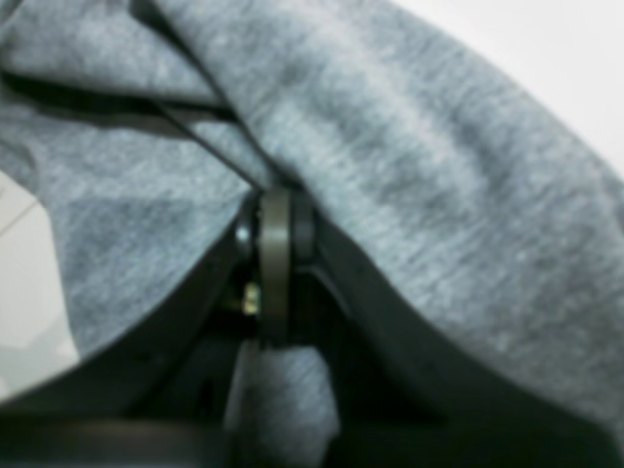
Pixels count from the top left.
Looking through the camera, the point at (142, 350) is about 5.6 centimetres away.
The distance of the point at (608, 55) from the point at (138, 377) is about 13.8 centimetres.
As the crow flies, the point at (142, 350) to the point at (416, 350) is 4.6 centimetres.
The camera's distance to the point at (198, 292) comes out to 7.3 centimetres.
